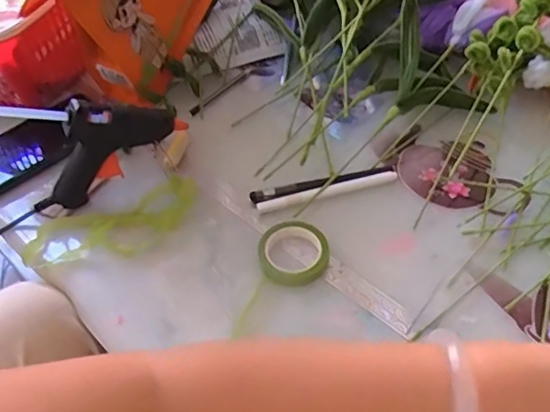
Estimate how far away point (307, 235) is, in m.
0.460
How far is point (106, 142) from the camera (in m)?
0.490
